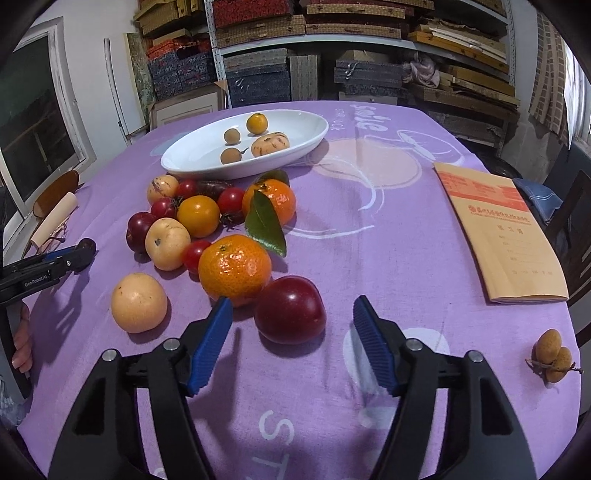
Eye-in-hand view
How do point [438, 315] and point [214, 188] compare, which is closer to the camera?
Point [438, 315]
depth of point [245, 338]
(in centimeters)
13.4 cm
Assess if point [375, 68] is at a larger distance from the camera than point [236, 350]. Return a boolean.
True
Would you say point [350, 361] or point [170, 119] is farther from the camera?
Point [170, 119]
Distance between point [438, 315] and point [170, 119] please
(in centimeters)
170.8 cm
Q: distance between point [245, 338] and point [350, 361], in centimeters?
6.7 cm
